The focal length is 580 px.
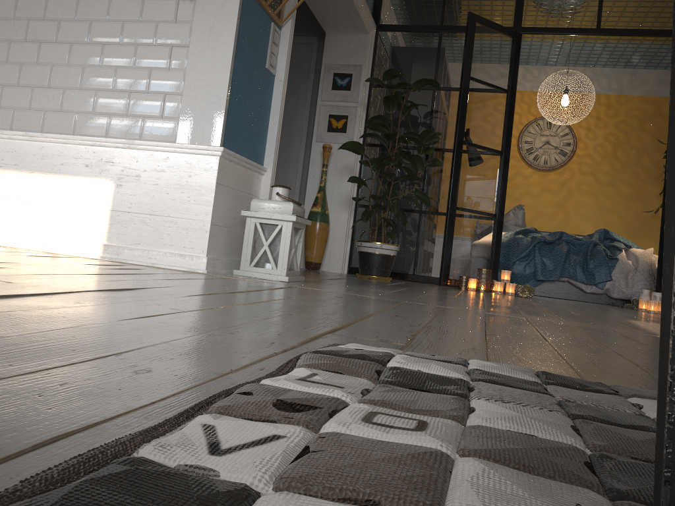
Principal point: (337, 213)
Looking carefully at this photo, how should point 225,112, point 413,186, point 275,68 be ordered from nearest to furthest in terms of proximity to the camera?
point 225,112
point 275,68
point 413,186

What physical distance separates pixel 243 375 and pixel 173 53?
244 centimetres

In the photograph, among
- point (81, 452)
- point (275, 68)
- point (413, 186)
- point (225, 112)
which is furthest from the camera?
point (413, 186)

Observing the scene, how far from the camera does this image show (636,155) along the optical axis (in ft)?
24.2

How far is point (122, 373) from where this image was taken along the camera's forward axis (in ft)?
2.17

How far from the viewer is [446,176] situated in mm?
5266

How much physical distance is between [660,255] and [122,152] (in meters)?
4.22

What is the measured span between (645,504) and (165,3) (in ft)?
9.75

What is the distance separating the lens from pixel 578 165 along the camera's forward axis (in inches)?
296

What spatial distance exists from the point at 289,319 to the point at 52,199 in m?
2.15

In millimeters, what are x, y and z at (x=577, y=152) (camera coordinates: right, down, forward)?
(3105, -784, 7536)

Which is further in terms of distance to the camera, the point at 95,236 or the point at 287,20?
the point at 287,20

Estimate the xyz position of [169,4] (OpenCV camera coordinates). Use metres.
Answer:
(-0.83, -1.03, 2.87)

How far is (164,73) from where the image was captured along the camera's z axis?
9.32ft

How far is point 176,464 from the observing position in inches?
14.1

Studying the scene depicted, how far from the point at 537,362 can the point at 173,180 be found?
209 centimetres

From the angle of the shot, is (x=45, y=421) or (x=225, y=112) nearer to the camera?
(x=45, y=421)

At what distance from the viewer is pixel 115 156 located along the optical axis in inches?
114

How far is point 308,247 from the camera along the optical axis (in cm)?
505

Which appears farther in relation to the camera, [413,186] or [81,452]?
[413,186]

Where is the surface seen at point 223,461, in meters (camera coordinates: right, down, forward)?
(-0.07, 0.16, 0.36)

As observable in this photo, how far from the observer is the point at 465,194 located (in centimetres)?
488

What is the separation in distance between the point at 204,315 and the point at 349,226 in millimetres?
4151
